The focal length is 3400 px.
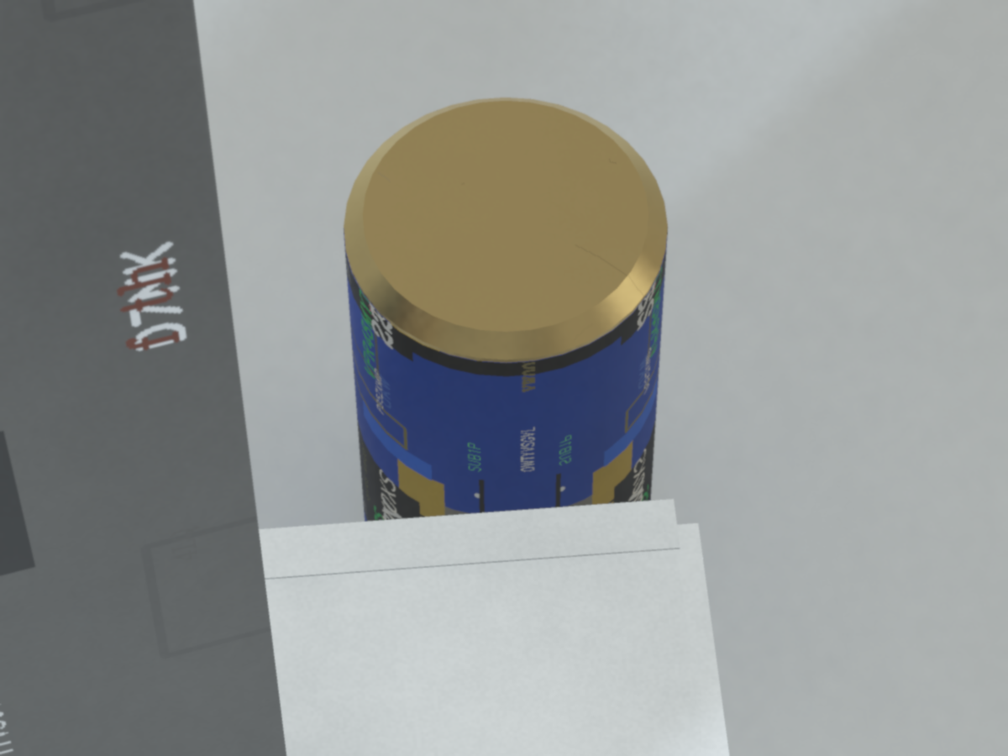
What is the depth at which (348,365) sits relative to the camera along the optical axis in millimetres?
815

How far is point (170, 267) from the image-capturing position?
1.087ft

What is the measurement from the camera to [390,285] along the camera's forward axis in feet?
2.227

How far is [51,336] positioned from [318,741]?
0.664 ft

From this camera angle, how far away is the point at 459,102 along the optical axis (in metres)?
0.859

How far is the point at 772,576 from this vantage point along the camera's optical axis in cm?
78.2

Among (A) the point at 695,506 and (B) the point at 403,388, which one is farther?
(A) the point at 695,506

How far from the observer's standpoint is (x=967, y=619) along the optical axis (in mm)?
776

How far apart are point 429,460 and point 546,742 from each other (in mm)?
191

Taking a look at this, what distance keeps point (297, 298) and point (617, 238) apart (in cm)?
15.9

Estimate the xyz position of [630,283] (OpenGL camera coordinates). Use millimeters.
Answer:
(25, 19, -680)

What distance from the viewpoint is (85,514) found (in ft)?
1.191

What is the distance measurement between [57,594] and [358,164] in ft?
1.574

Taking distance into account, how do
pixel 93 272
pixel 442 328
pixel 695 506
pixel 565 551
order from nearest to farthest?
pixel 93 272 < pixel 565 551 < pixel 442 328 < pixel 695 506

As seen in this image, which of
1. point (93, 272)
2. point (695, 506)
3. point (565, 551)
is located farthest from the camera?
point (695, 506)

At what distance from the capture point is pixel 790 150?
2.788 feet

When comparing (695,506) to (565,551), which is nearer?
(565,551)

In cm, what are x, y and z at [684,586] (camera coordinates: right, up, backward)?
(2.9, -3.3, -54.2)

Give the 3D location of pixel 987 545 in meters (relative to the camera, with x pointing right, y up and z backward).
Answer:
(0.112, -0.039, -0.786)

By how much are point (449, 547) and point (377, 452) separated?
7.31 inches

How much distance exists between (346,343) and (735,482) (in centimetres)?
10.0

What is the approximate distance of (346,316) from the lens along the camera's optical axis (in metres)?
0.823

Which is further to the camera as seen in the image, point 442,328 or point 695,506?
point 695,506
